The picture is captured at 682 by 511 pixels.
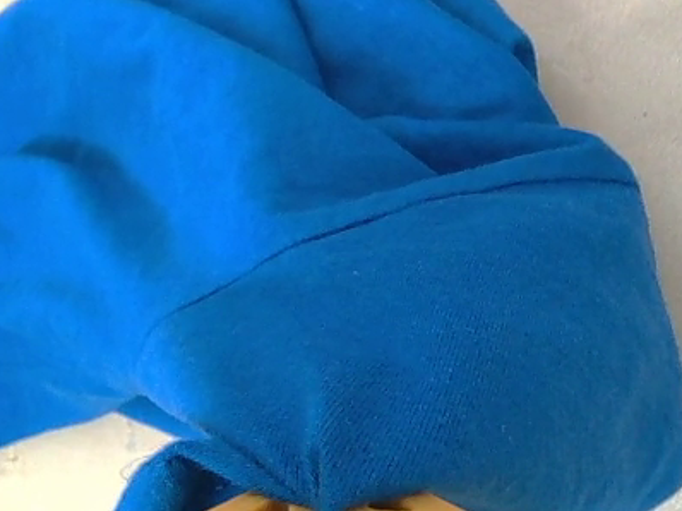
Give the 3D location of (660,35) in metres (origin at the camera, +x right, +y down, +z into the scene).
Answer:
(0.095, -0.065, 0.201)

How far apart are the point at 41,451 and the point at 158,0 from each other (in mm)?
244

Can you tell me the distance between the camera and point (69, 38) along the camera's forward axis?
0.283 meters

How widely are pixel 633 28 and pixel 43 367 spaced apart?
0.293 meters

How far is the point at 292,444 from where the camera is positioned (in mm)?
84

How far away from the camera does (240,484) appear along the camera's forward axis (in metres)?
0.083

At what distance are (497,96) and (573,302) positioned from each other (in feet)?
0.300

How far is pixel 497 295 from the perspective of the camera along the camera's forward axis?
0.112 m

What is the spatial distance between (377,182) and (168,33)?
0.100 metres

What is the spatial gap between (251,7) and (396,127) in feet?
0.234

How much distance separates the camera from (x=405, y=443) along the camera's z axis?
87 mm

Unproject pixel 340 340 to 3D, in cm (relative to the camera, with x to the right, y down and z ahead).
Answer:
(0.0, 1.3, 10.0)

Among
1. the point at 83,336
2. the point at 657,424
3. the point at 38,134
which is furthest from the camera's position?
the point at 38,134

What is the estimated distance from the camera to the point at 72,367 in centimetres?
30.3

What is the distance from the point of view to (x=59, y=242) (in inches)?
11.16

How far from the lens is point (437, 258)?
119 millimetres

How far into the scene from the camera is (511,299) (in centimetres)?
11.3

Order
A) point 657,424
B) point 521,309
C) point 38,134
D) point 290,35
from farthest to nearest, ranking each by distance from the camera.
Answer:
point 38,134
point 290,35
point 657,424
point 521,309

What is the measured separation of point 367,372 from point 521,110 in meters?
0.123

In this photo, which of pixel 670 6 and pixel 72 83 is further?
pixel 72 83

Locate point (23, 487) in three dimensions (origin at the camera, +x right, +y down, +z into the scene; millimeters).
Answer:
(-174, 127, 363)

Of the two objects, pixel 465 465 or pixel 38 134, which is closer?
pixel 465 465

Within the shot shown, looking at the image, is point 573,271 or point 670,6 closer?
point 573,271
